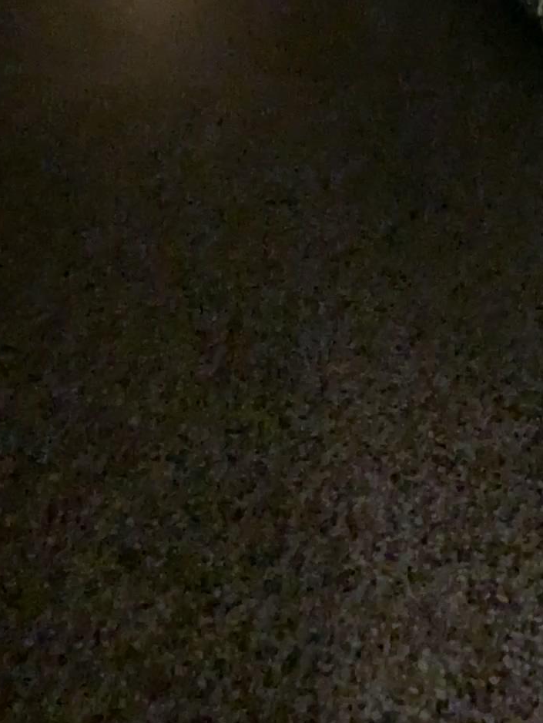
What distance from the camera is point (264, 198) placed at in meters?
3.06

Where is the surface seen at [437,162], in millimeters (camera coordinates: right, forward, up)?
(452, 3310, 538)

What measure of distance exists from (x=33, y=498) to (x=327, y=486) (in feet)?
1.64

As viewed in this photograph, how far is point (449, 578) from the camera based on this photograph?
196cm

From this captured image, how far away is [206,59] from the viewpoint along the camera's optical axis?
3.89m

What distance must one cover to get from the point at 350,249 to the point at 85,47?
1.52 metres

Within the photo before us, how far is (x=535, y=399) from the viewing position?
7.85ft

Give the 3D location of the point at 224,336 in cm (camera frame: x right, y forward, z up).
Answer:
(-10, 251, 5)

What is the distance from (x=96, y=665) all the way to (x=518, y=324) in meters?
1.26

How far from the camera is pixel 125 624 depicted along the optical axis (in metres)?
1.84

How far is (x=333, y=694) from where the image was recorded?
5.73ft

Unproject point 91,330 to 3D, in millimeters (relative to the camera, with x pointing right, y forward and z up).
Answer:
(-366, 2503, 63)

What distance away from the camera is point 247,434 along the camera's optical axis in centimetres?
225

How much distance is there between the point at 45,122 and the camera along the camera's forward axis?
3.38m

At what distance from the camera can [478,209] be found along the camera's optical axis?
3077mm
